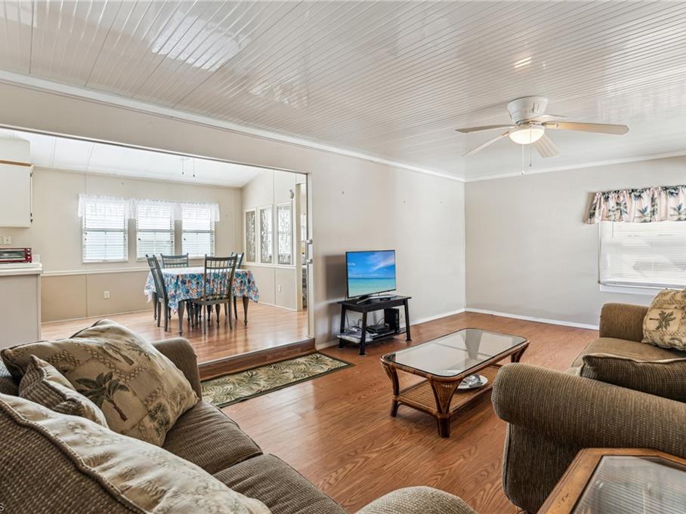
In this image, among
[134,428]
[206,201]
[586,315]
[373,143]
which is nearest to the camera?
[134,428]

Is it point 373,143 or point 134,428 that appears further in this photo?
point 373,143

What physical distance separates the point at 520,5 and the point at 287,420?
9.23 ft

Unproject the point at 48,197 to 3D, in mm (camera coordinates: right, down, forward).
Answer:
(-4479, -908, 5557)

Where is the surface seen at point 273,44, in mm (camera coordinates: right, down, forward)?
(-410, -1248, 2157)

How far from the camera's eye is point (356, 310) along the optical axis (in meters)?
4.17

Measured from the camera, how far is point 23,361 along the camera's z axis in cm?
114

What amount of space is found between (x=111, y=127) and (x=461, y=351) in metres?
3.26

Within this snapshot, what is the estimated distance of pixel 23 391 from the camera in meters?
0.98

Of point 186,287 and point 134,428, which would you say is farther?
point 186,287

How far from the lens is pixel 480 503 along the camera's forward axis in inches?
70.0

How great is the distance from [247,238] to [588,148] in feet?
20.1

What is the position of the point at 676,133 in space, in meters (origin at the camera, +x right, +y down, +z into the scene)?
(3.51, -1.30, 3.93)

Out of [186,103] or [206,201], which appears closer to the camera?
[186,103]

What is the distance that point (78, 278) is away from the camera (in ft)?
19.0

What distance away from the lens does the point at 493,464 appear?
2085 mm

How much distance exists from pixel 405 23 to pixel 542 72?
119 cm

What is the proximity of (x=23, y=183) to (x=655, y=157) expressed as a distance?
7797mm

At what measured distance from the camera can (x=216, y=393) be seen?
3022 millimetres

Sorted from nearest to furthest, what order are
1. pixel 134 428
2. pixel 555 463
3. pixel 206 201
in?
1. pixel 134 428
2. pixel 555 463
3. pixel 206 201

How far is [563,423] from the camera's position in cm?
136

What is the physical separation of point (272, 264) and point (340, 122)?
4125 mm

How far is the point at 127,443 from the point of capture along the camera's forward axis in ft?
2.17
